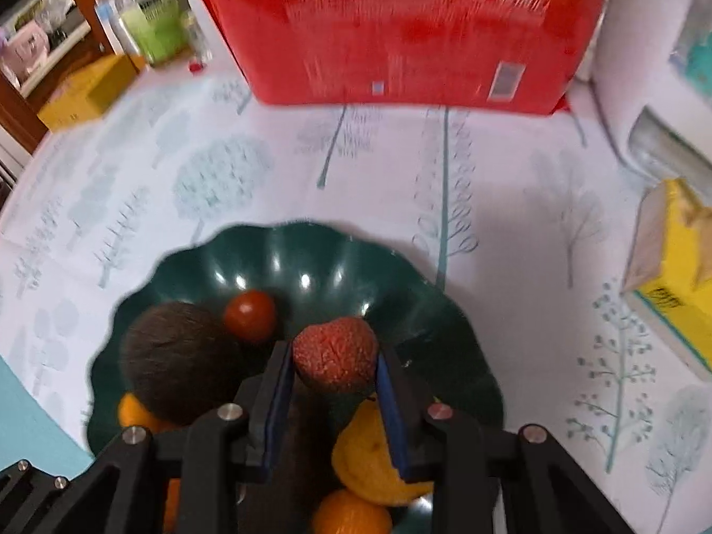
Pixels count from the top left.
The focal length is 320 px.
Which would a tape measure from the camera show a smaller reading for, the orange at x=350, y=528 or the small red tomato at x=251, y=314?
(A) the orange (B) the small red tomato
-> A
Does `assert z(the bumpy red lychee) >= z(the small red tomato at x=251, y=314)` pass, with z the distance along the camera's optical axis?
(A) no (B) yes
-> A
